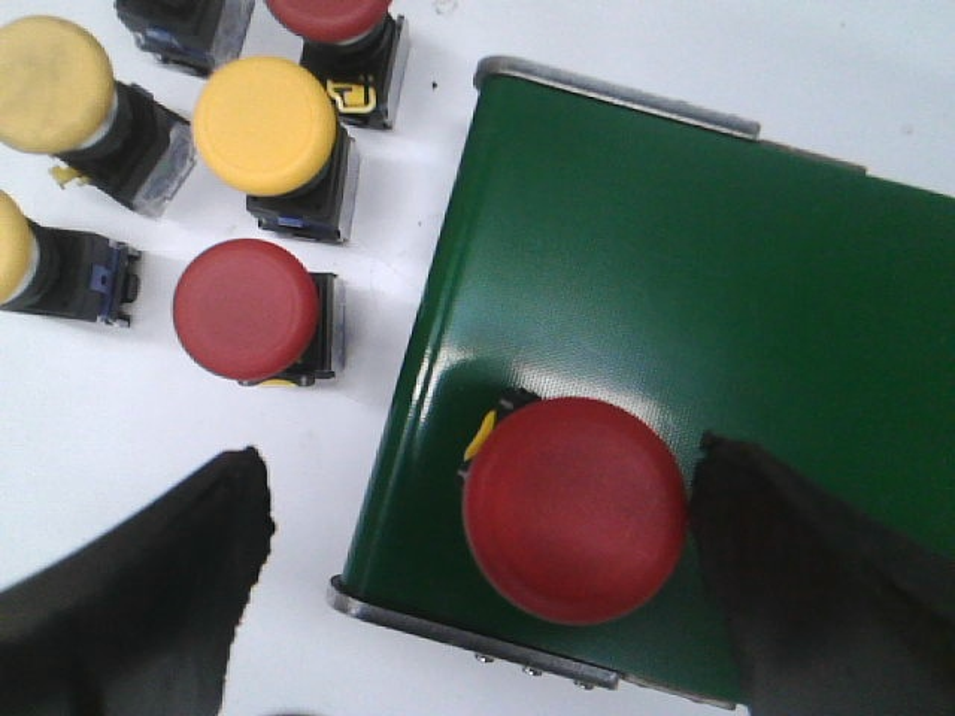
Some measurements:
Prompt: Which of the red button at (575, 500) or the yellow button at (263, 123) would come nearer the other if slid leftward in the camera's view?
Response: the red button

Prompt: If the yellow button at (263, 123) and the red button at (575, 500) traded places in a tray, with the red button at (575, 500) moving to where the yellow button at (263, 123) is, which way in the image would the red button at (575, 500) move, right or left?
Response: left

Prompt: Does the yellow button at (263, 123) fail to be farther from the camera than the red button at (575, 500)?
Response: no

